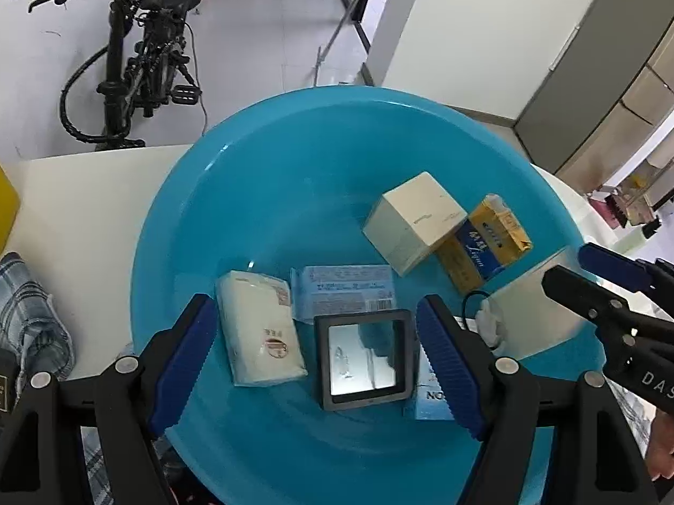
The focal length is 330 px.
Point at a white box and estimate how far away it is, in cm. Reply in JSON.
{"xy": [414, 221], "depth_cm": 24.5}
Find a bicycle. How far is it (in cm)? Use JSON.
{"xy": [140, 63], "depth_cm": 77.8}
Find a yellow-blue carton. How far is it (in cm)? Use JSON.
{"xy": [486, 243], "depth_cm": 24.4}
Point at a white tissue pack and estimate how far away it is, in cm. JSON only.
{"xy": [260, 342], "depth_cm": 19.0}
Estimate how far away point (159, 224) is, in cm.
16.4
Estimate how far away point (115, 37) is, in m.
0.504
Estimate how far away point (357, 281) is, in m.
0.244
